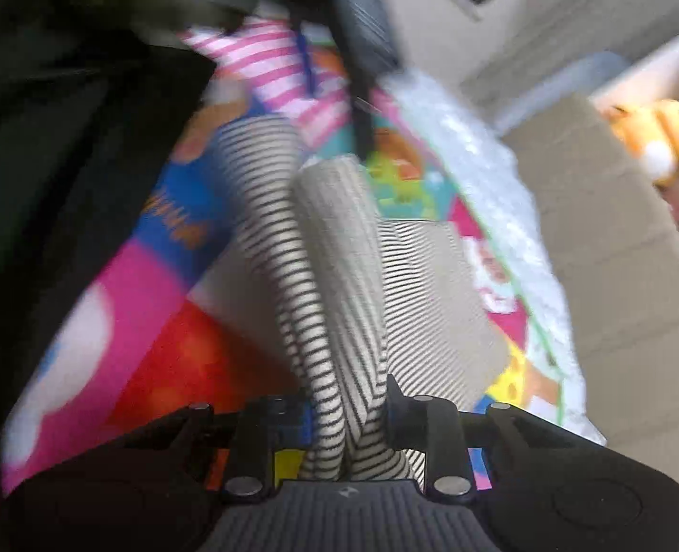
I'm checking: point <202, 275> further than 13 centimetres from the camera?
Yep
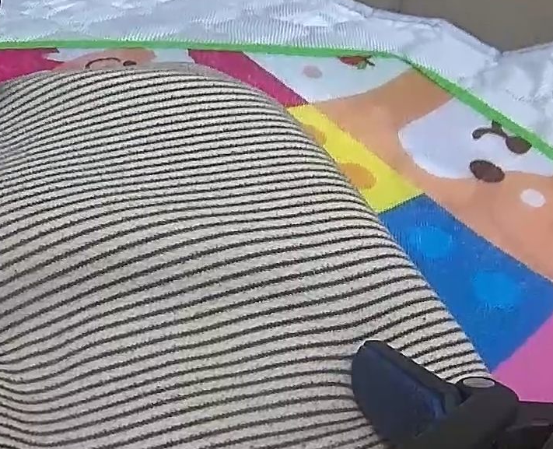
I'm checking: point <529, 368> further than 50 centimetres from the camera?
Nope
